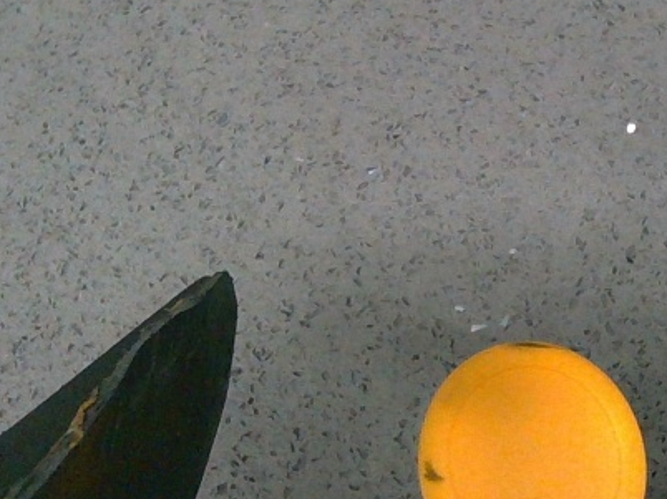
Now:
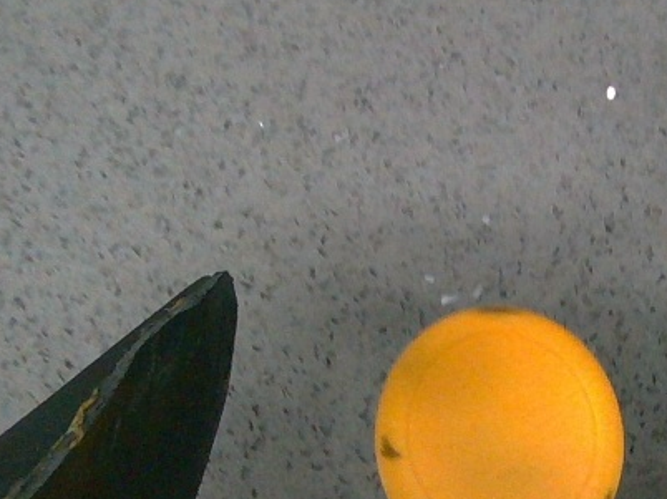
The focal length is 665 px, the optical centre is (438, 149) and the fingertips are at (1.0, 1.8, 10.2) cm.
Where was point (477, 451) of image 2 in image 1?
[512, 476]
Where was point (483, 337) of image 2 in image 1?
[517, 367]
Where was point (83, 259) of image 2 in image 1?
[134, 288]
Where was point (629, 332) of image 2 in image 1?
[651, 360]
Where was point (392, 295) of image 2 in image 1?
[424, 324]
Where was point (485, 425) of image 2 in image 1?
[520, 450]
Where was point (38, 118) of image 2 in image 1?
[91, 153]
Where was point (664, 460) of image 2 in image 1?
out of view
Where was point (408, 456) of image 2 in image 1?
[450, 480]
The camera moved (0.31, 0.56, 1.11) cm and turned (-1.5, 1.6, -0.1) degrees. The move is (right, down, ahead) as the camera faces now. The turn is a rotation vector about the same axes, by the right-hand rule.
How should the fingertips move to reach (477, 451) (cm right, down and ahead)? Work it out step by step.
Match in image 1: (512, 476)
Lens distortion: small
Without the rotation = (512, 476) rotated by (1.5, -1.6, 0.1) degrees = (492, 454)
Parallax in x = 492 − 477 = 15 px
Pixels from centre = 492 − 438 = 54 px
Depth = (focal length × move right − pixels from centre × move ahead) ÷ parallax = (665 × 0.31 − 54 × 1.11) ÷ 15 = (206.15 − 59.94) ÷ 15 = 146.21 ÷ 15 = 9.7 cm
Right of the camera = (x − centre x) × depth ÷ focal length = (477 − 438) × 9.7 ÷ 665 = 0.6 cm
Down from the camera = (y − centre y) × depth ÷ focal length = (451 − 149) × 9.7 ÷ 665 = 4.4 cm
From the fingertips = (right, down, depth) − fingertips = (0.6, 4.4, 9.7) − (1.0, 1.8, 10.2) = (-0.4, 2.6, -0.5) cm
Between the fingers? no
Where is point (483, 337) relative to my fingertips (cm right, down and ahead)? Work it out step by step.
Match in image 1: (517, 367)
Lens distortion: small
Without the rotation = (517, 367) rotated by (1.5, -1.6, 0.1) degrees = (497, 347)
Parallax in x = 497 − 483 = 14 px
Pixels from centre = 497 − 438 = 59 px
Depth = (focal length × move right − pixels from centre × move ahead) ÷ parallax = (665 × 0.31 − 59 × 1.11) ÷ 14 = (206.15 − 65.49) ÷ 14 = 140.66 ÷ 14 = 10.0 cm
Right of the camera = (x − centre x) × depth ÷ focal length = (483 − 438) × 10.0 ÷ 665 = 0.7 cm
Down from the camera = (y − centre y) × depth ÷ focal length = (337 − 149) × 10.0 ÷ 665 = 2.8 cm
From the fingertips = (right, down, depth) − fingertips = (0.7, 2.8, 10.0) − (1.0, 1.8, 10.2) = (-0.3, 1.0, -0.2) cm
Between the fingers? yes
